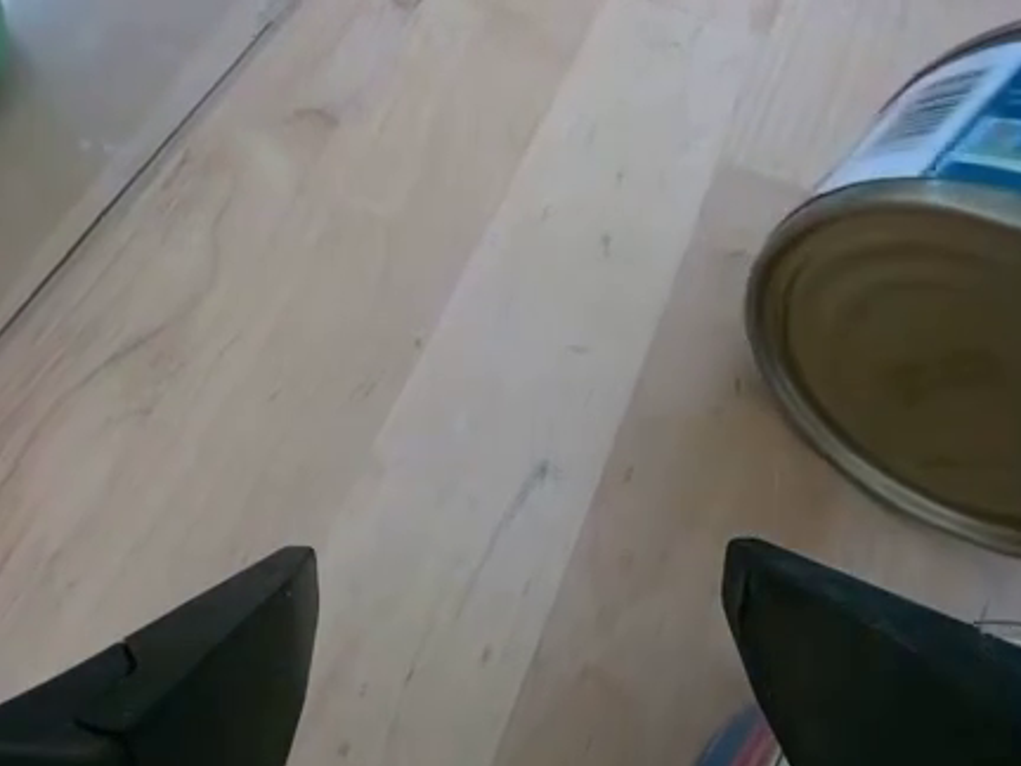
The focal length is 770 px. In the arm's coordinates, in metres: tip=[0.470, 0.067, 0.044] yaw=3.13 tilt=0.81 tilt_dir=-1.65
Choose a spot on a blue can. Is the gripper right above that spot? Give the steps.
Blue can: pixel (977, 355)
Going straight down, the gripper lands at: (487, 632)
Offset right in the image ≈ 0.077 m
Offset up in the image ≈ 0.036 m
Image right, in the arm's axes = (cos(yaw), sin(yaw)) = (cos(3.13), sin(3.13)) = (-1.000, 0.012)
Image up, in the arm's axes = (-sin(yaw), cos(yaw)) = (-0.012, -1.000)
Move = offset right · image right + offset up · image up = 0.077 · (-1.000, 0.012) + 0.036 · (-0.012, -1.000) = (-0.077, -0.035) m
Target = tip + move = (0.470, 0.067) + (-0.077, -0.035) = (0.393, 0.032) m
Length of the move = √((-0.077)² + (-0.035)²) = 0.085 m
Lined up (within 0.02 m)? 0.085 ≥ 0.02, so no
